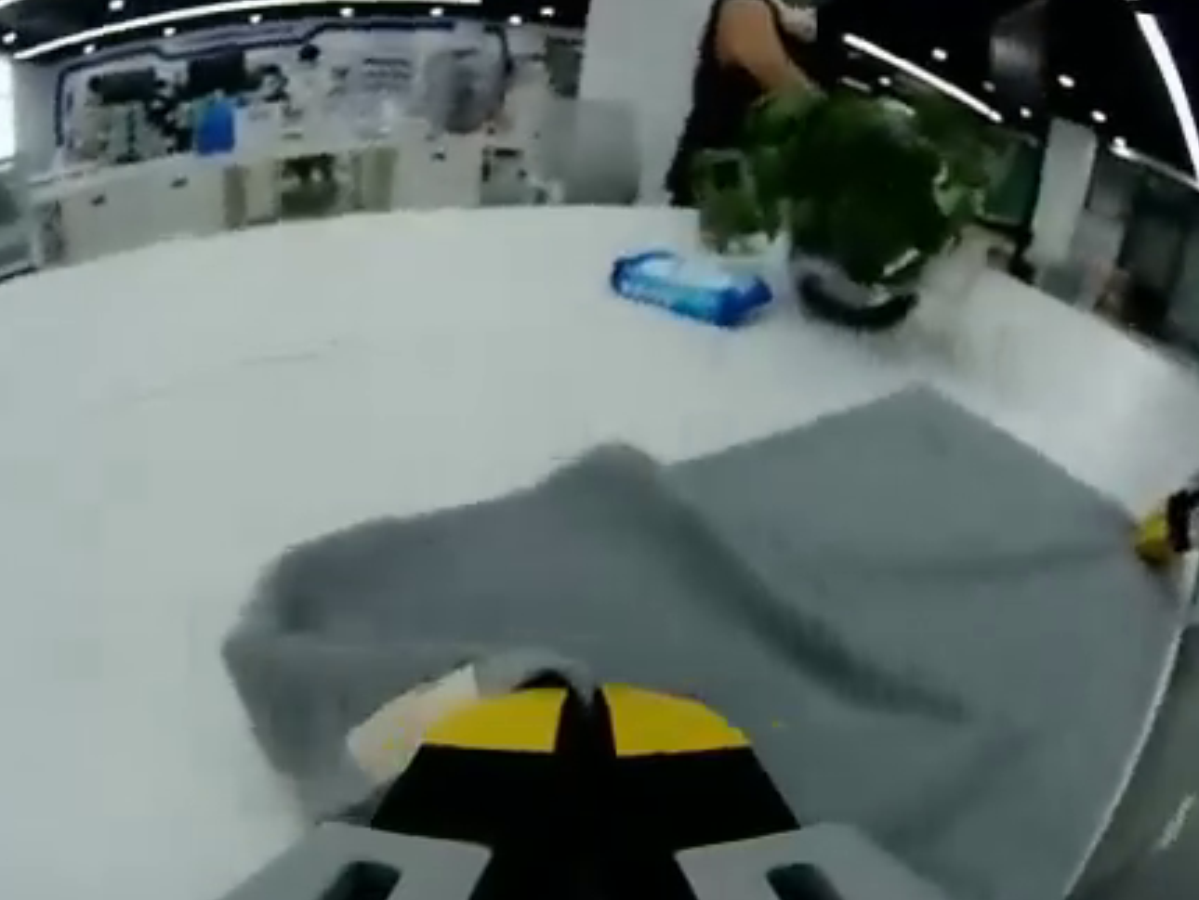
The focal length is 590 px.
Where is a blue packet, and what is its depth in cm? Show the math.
Location: (701, 291)
Edge pixels: (613, 265), (761, 307)
Size in the image = sqrt((761 - 613)^2 + (307 - 265)^2) = 154 px
Real size: about 17.2 cm
Distance = focal length * real size / size in the image = 590 * 17.2 / 154 = 65.9 cm
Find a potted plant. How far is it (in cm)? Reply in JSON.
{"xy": [874, 182], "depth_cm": 54.5}
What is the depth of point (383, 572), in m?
0.263
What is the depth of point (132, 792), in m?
0.149
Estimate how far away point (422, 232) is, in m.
0.873
